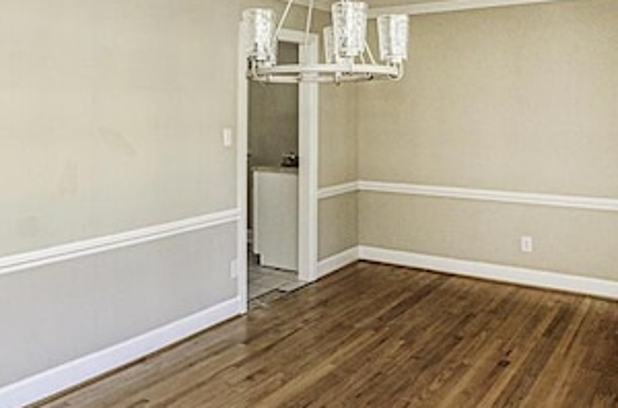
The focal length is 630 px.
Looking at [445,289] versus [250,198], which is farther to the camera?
[250,198]

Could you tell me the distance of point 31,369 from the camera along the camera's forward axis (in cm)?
324

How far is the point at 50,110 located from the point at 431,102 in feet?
11.9

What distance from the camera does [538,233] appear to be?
554cm

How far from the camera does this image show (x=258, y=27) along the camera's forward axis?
2.25 metres

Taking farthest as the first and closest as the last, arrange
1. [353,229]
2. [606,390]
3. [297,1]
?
[353,229], [297,1], [606,390]

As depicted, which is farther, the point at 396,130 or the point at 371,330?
the point at 396,130

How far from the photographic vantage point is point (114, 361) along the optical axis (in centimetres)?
371

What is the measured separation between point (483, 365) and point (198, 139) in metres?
2.22

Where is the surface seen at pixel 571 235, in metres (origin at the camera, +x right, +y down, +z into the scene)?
(2.09, 0.22, 5.42)

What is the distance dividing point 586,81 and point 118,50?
366 cm

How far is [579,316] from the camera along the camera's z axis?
4.88 meters

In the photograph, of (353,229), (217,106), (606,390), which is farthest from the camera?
(353,229)

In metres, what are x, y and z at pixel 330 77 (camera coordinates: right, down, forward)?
(0.08, -0.50, 2.45)

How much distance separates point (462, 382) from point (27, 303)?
2353mm

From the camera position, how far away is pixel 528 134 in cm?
545

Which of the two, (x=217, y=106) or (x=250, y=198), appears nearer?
(x=217, y=106)

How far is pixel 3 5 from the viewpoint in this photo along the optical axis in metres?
2.86

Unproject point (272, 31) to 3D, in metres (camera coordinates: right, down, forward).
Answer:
(-0.14, -0.64, 2.29)

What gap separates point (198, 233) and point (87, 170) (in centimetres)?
108

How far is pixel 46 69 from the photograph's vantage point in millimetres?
3102

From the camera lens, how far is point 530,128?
5434 millimetres

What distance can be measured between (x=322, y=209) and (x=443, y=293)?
121 centimetres
